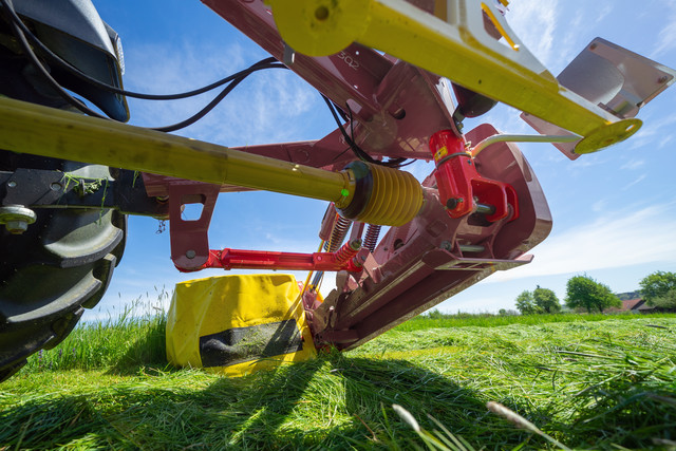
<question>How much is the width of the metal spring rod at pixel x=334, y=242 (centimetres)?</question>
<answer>5.7 centimetres</answer>
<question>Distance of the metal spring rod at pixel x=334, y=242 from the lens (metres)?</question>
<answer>1.789 metres</answer>
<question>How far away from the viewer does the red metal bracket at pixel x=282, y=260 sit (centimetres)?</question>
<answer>169.6 centimetres</answer>
